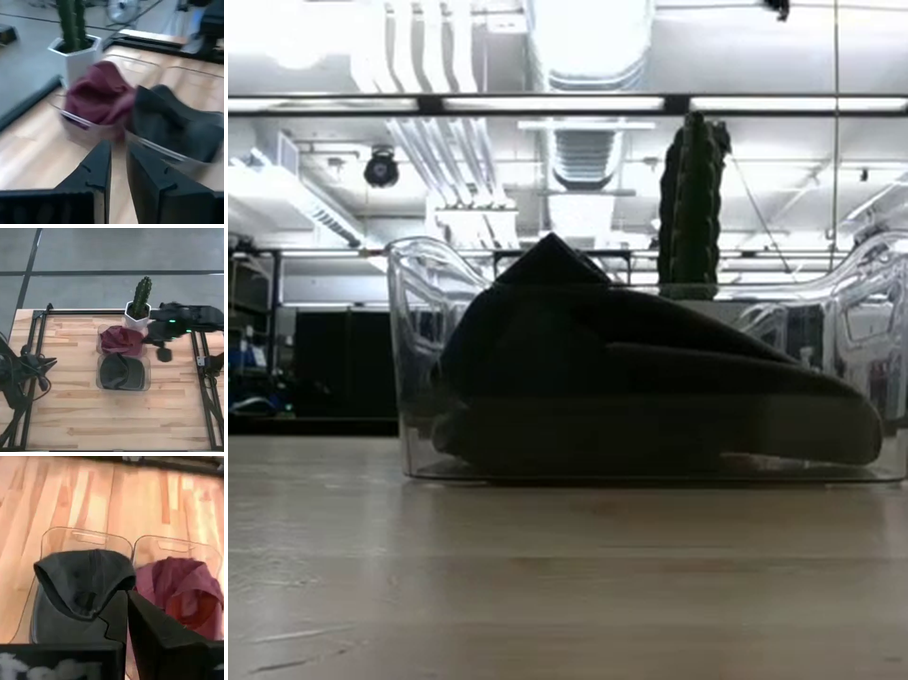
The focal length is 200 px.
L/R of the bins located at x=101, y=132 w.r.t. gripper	left
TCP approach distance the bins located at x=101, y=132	0.259 metres
